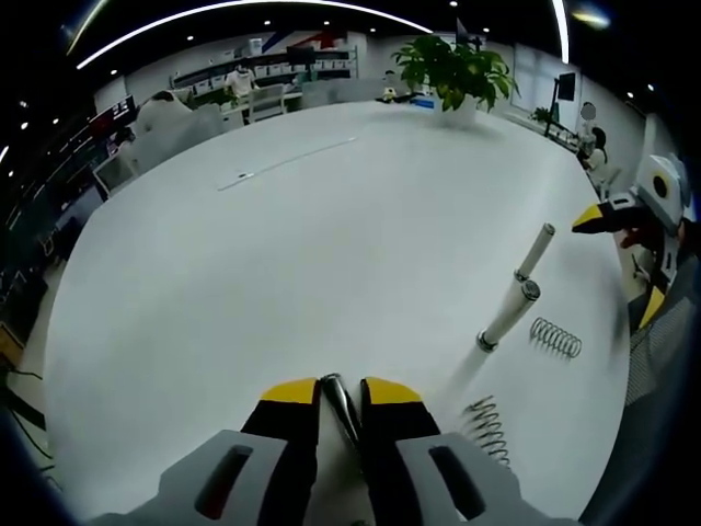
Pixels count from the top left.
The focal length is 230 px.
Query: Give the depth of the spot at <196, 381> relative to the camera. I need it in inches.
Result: 4.8 inches
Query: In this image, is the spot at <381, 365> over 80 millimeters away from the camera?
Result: Yes
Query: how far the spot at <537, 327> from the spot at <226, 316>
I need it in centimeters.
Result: 24.4 centimeters
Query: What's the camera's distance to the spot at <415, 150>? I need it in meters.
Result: 0.382 meters
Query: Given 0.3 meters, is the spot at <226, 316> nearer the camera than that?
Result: Yes
